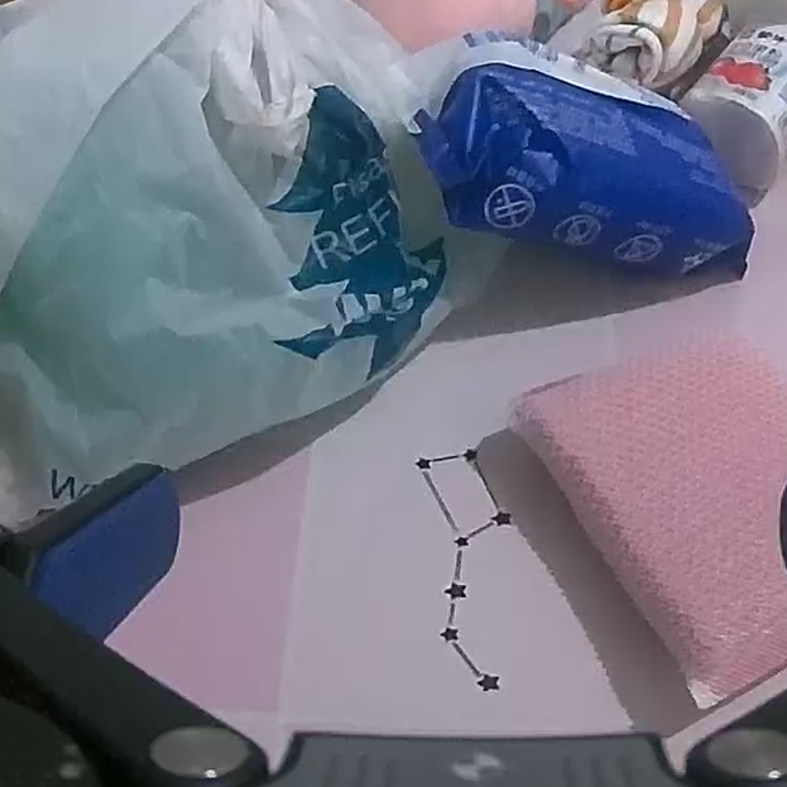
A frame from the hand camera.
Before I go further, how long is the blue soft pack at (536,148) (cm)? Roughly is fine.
12
